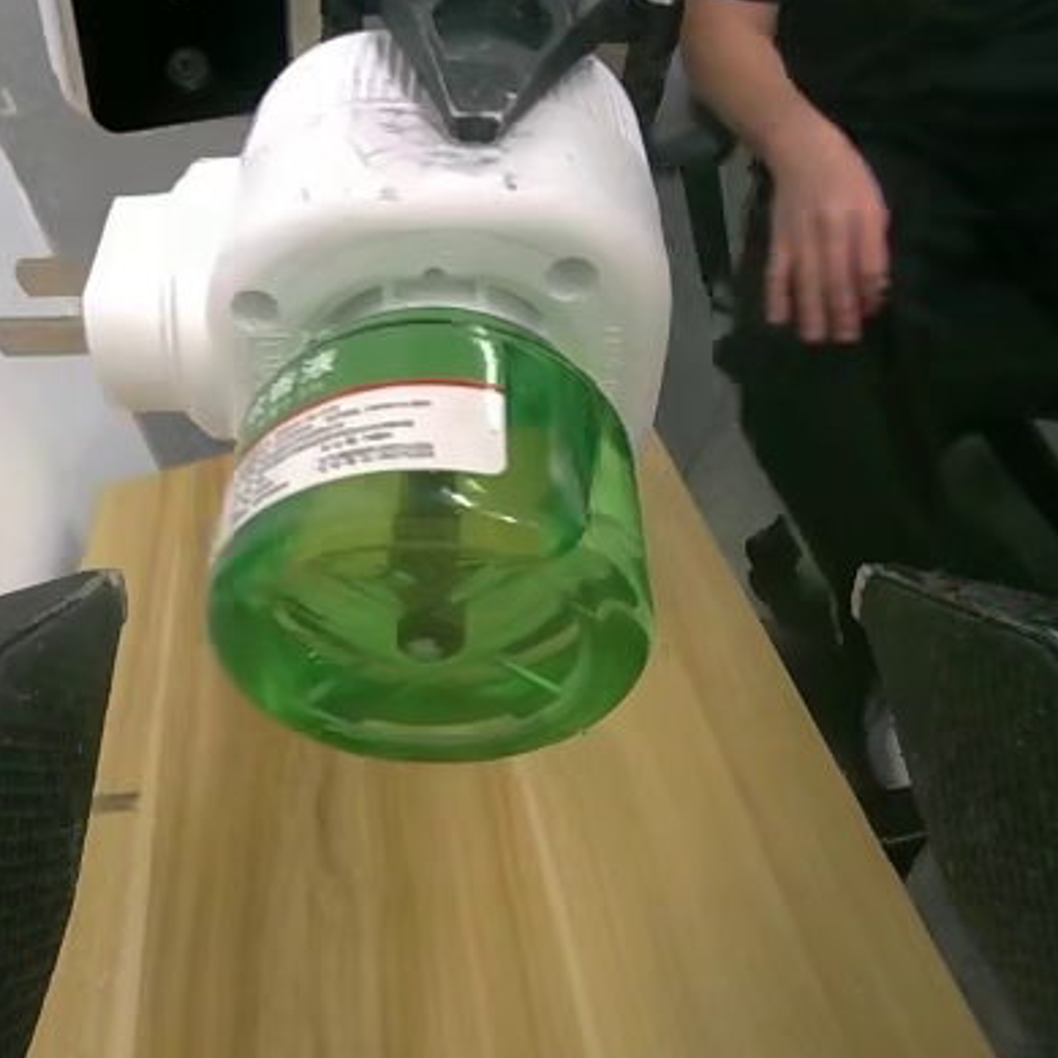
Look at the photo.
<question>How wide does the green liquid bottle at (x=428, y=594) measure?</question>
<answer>3.9 cm</answer>
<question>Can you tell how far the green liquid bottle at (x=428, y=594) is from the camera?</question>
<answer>9.7 cm</answer>
